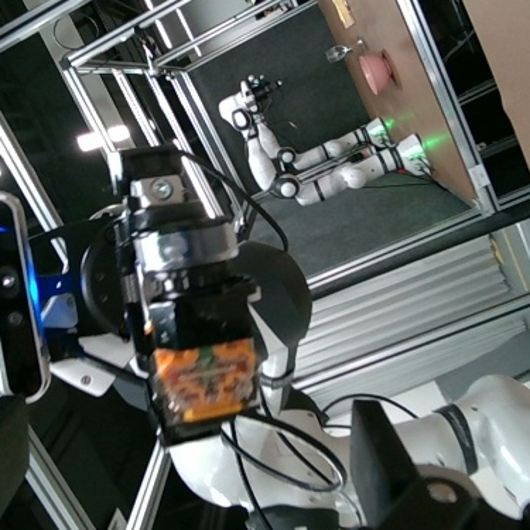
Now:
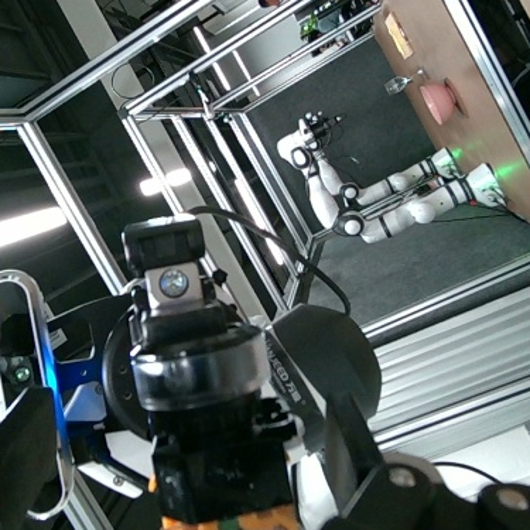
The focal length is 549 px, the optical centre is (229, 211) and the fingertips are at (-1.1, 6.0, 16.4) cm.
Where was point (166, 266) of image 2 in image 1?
[154, 177]
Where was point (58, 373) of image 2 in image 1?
[38, 283]
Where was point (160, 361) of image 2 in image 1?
[158, 234]
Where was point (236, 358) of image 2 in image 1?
[213, 236]
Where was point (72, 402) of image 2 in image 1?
[47, 310]
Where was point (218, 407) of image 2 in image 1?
[200, 269]
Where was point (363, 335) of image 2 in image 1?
[299, 269]
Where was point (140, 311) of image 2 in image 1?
[133, 211]
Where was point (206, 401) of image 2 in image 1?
[192, 263]
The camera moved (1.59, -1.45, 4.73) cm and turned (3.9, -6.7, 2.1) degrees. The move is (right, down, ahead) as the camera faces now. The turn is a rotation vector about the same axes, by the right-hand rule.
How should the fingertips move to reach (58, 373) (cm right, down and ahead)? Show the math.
Match in image 1: (38, 283)
Lens distortion: small
Without the rotation = (38, 283) rotated by (-3.9, 6.7, -2.1) degrees = (109, 324)
Parallax in x = 109 - 58 = 51 px
Pixels from centre = 109 - 229 = -120 px
Depth = (focal length * move right - pixels from centre * move ahead) / parallax = (549 * 1.59 - (-120) * 4.73) / 51 = (872.91 - (-567.6)) / 51 = 1440.51 / 51 = 28.2 cm
Right of the camera = (x - centre x) * depth / focal length = (58 - 229) * 28.2 / 549 = -8.8 cm
Down from the camera = (y - centre y) * depth / focal length = (373 - 211) * 28.2 / 549 = 8.3 cm
From the fingertips = (right, down, depth) - fingertips = (-8.8, 8.3, 28.2) - (-1.1, 6.0, 16.4) = (-7.7, 2.3, 11.8) cm
Would the fingertips close on that exact spot? no
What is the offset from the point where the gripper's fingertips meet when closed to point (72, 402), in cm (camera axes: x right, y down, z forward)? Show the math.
Match in image 1: (47, 310)
Lens distortion: small
Without the rotation = (47, 310) rotated by (-3.9, 6.7, -2.1) degrees = (118, 351)
Parallax in y = 351 - 402 = -51 px
Pixels from centre = 351 - 211 = 140 px
Depth = (focal length * move down - pixels from centre * move ahead) / parallax = (549 * (-1.45) - 140 * 4.73) / (-51) = (-796.05 - 662.2) / (-51) = -1458.25 / (-51) = 28.6 cm
Right of the camera = (x - centre x) * depth / focal length = (72 - 229) * 28.6 / 549 = -8.2 cm
Down from the camera = (y - centre y) * depth / focal length = (402 - 211) * 28.6 / 549 = 10.0 cm
From the fingertips = (right, down, depth) - fingertips = (-8.2, 10.0, 28.6) - (-1.1, 6.0, 16.4) = (-7.1, 4.0, 12.2) cm
Would the fingertips close on that exact spot? no
